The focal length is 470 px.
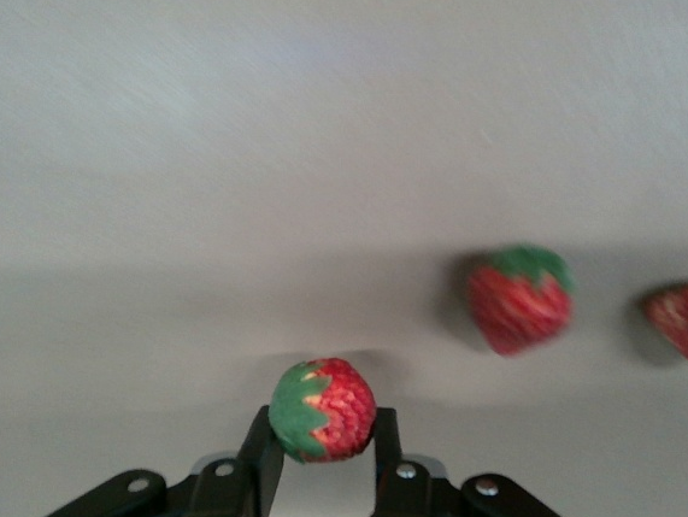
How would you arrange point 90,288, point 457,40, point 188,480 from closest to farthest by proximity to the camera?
1. point 188,480
2. point 457,40
3. point 90,288

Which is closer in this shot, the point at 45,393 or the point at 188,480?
the point at 188,480

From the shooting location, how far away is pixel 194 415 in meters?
0.176

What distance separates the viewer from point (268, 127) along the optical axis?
156 millimetres

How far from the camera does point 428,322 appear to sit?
0.543ft

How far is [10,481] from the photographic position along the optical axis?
0.601 feet

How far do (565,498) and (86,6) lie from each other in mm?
243

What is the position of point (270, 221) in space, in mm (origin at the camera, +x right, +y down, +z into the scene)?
(-25, -13, 162)

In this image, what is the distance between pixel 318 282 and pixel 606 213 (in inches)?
4.01

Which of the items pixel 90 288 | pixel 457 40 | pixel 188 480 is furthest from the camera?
pixel 90 288

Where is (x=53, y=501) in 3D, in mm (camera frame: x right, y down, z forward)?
(-114, 96, 184)

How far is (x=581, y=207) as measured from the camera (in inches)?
6.13

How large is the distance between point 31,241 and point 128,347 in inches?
1.96

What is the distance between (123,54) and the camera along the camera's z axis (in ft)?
0.507

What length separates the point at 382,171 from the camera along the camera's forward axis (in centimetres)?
15.7

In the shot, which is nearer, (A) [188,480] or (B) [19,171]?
(A) [188,480]

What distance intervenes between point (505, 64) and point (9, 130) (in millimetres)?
166

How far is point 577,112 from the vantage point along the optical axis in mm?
151

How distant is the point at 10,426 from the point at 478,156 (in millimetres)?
199

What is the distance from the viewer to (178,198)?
162 mm

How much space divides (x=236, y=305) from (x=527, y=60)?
0.128m

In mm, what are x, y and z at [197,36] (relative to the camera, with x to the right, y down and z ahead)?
(-47, -72, 153)

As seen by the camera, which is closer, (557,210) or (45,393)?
(557,210)
